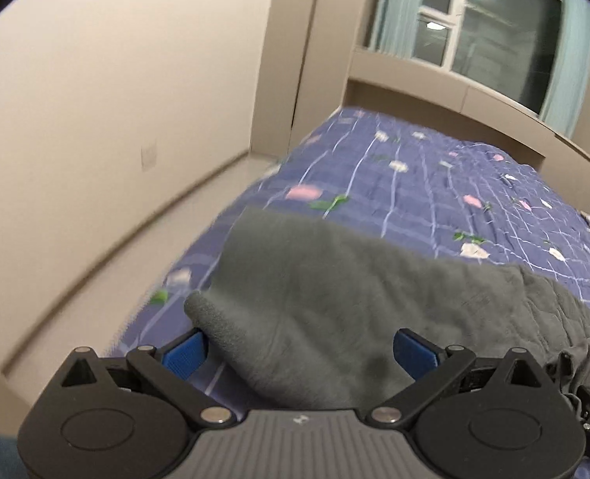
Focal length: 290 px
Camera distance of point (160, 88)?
37.0 in.
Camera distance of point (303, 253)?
7.6 in.
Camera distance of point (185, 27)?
35.1 in.
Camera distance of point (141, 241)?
41.5 in.
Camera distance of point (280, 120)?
68.9 in.
